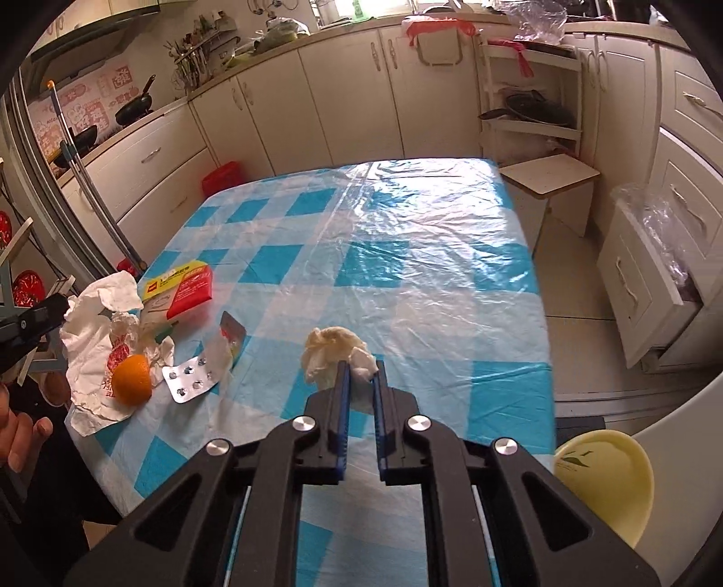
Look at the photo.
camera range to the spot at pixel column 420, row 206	277 millimetres
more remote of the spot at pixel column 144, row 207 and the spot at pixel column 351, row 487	the spot at pixel column 144, row 207
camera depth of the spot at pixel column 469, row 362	157 millimetres
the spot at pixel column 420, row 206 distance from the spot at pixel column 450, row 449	256 millimetres
